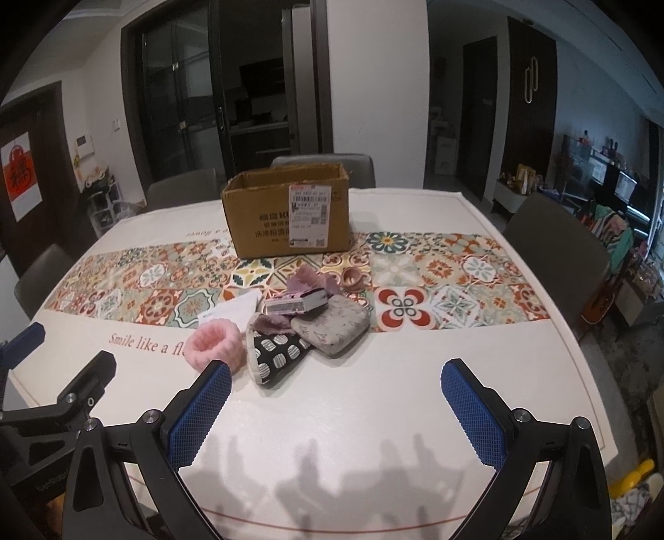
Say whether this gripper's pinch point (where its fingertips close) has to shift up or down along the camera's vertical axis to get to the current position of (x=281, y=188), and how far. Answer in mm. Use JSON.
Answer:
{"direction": "up", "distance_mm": 205}

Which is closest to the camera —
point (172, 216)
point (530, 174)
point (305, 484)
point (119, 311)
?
point (305, 484)

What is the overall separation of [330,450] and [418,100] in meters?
1.657

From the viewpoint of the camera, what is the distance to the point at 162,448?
51 millimetres

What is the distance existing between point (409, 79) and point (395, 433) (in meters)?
1.642

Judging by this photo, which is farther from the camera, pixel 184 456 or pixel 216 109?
pixel 216 109

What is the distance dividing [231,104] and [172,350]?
3.974 metres

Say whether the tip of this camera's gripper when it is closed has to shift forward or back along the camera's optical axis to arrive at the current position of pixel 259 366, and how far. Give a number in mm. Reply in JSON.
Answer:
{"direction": "forward", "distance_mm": 143}

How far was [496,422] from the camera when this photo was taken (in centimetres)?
6.1

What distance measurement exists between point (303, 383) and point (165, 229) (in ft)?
2.288

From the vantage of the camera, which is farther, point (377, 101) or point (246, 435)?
point (377, 101)

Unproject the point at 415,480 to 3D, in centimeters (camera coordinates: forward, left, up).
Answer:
(20.0, -8.2, -20.1)

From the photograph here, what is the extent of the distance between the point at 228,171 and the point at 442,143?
2.876 meters

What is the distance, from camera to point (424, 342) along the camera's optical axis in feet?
1.102

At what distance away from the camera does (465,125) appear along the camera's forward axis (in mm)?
2628

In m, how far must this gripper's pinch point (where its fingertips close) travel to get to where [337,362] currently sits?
0.202

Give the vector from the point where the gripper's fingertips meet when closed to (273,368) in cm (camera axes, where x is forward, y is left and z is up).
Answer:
(15.4, 7.4, -6.0)

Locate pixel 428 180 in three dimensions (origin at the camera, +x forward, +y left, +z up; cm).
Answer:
(304.3, -122.4, 139.7)

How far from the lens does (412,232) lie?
56.5 centimetres

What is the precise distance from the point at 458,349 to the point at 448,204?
0.531 metres

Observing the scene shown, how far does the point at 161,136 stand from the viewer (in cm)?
136.7

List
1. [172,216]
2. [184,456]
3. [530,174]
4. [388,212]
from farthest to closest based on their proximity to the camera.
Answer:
[530,174] > [172,216] > [388,212] > [184,456]

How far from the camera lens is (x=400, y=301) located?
399 mm

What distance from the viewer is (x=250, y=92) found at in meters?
2.749

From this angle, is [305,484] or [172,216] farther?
[172,216]

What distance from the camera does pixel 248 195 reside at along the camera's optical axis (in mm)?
414

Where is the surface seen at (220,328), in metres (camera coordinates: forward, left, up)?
(0.311, 0.153, -0.056)
